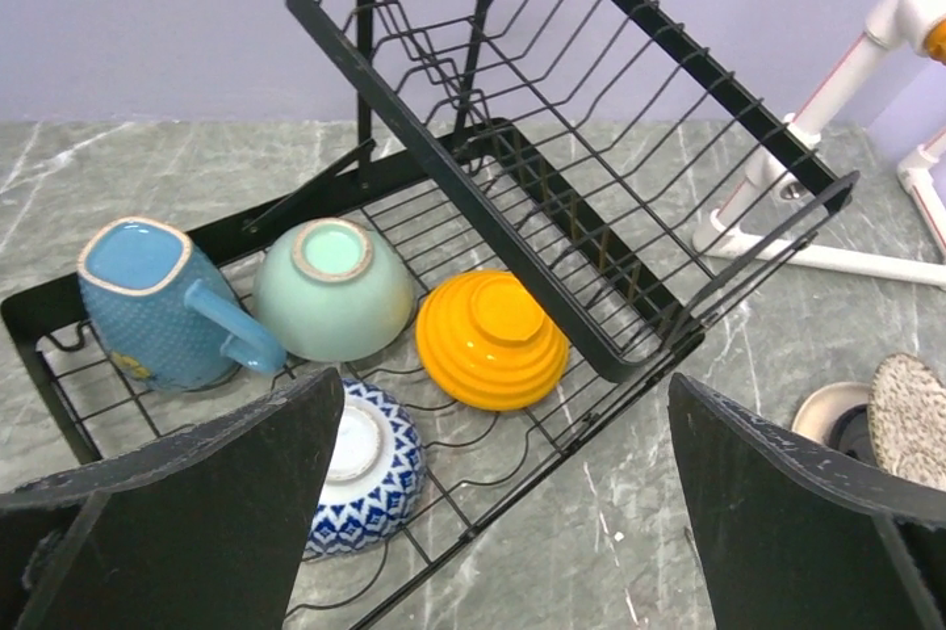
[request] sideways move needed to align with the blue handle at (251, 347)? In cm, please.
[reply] 17.2 centimeters left.
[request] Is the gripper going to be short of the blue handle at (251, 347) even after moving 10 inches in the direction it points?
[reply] No.
